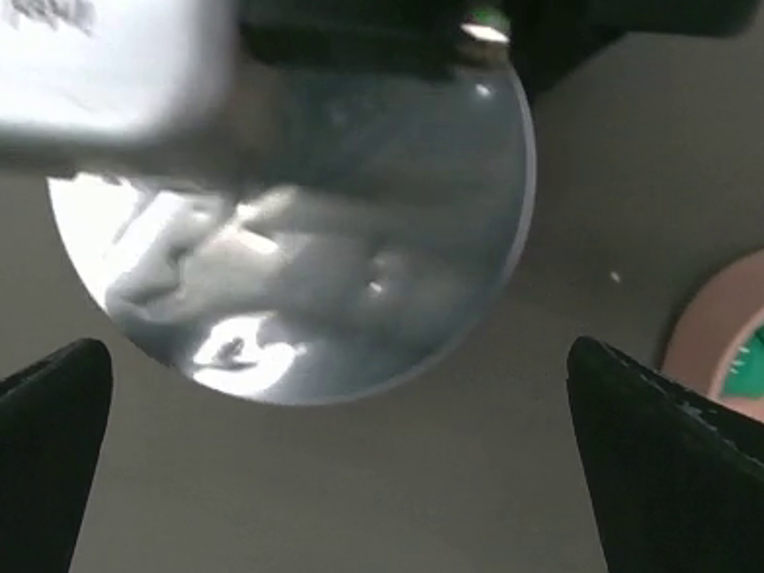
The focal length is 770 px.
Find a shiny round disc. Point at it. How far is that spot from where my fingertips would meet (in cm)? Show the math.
Where the fingertips would meet: at (338, 359), depth ~ 14.9 cm
Shiny round disc: at (307, 276), depth ~ 13.6 cm
Ahead = object depth - fingertip depth = 13.6 - 14.9 = -1.3 cm
Right of the fingertips ~ -0.5 cm
Down from the fingertips ~ -1.6 cm
Distance = sqrt(ahead**2 + right**2 + down**2) = sqrt((-1.3)**2 + (-0.5)**2 + (-1.6)**2) = 2.1 cm
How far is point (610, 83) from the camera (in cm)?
22.0
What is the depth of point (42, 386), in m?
0.116
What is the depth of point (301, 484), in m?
0.251
